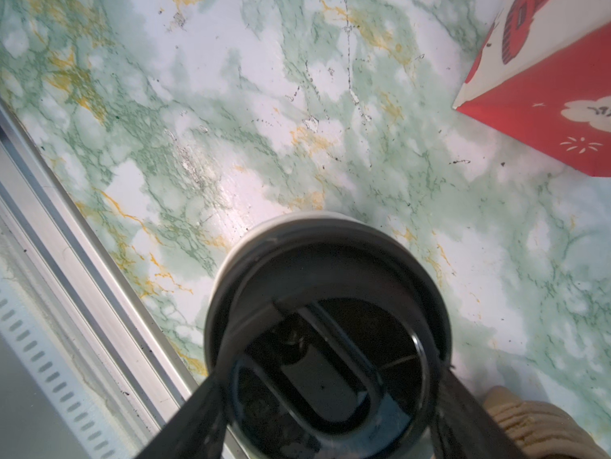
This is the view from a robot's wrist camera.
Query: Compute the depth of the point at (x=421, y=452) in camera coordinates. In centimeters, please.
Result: around 17.2 cm
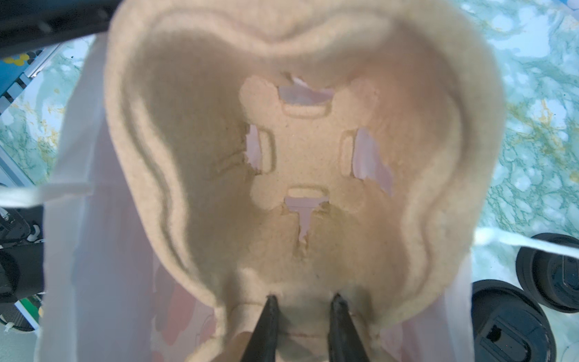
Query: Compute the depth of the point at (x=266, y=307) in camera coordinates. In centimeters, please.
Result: around 8.3 cm
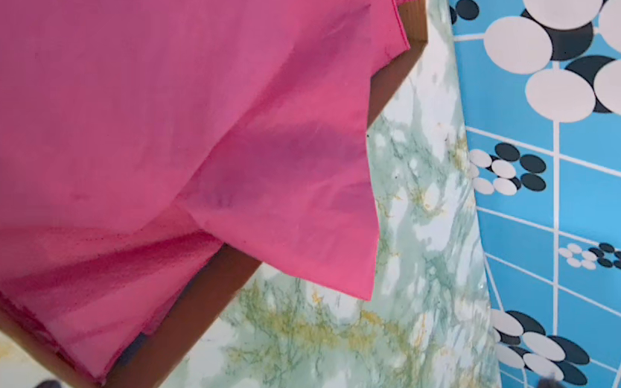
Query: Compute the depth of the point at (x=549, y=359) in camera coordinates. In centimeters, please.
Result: around 75.4 cm
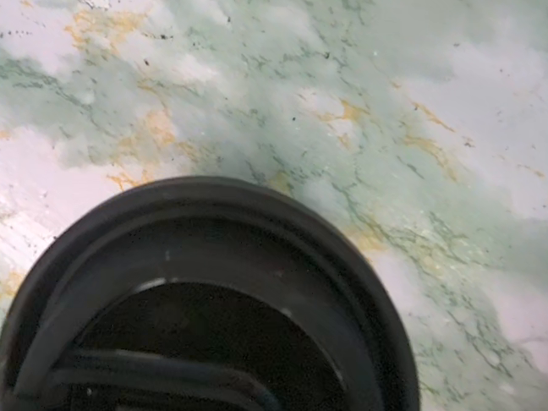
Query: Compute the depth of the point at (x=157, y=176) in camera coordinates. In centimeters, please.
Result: around 22.3 cm
